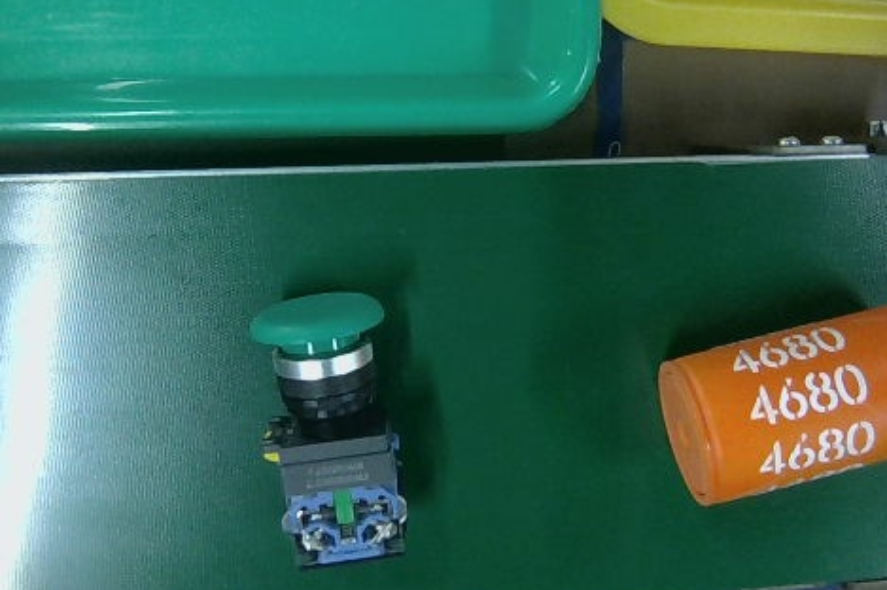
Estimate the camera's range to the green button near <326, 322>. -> 0.255 meters
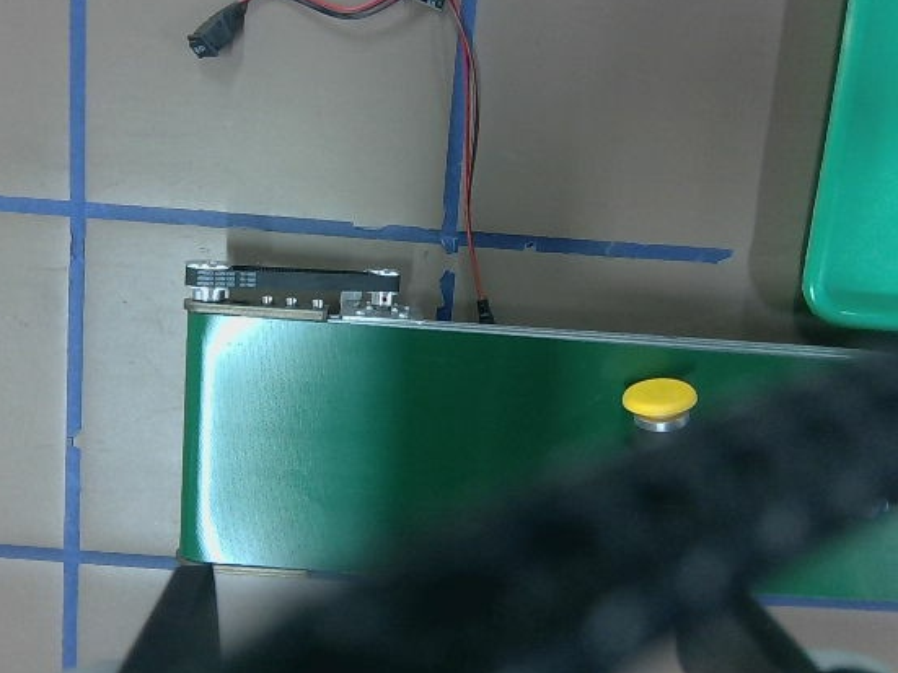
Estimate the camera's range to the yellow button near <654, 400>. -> 0.420 meters
